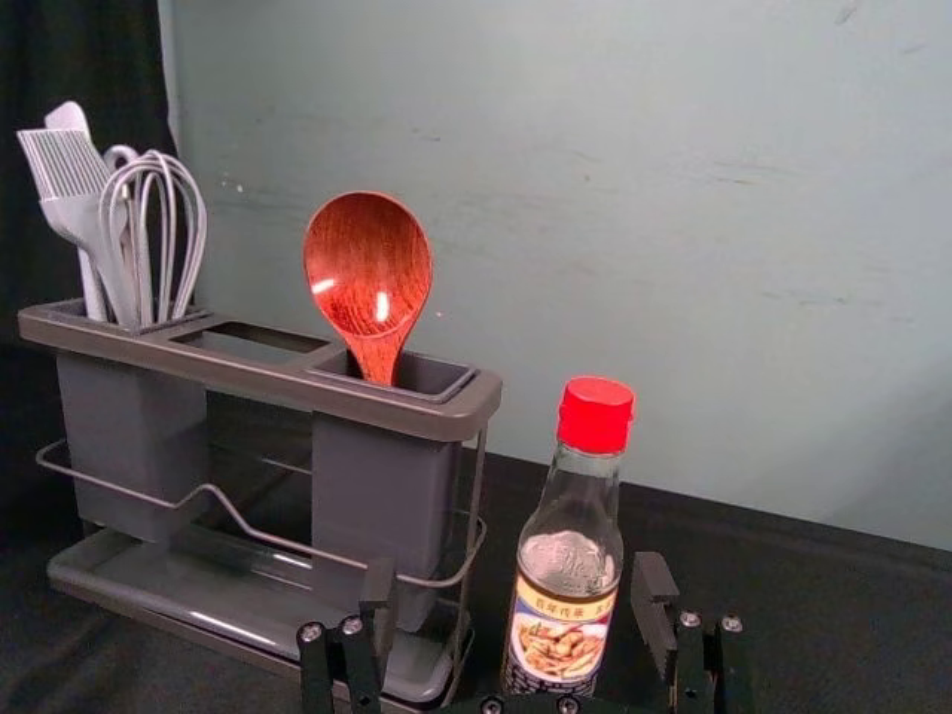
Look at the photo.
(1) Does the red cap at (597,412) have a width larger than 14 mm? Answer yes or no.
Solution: yes
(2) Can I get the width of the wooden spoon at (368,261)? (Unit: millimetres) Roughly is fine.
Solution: 60 mm
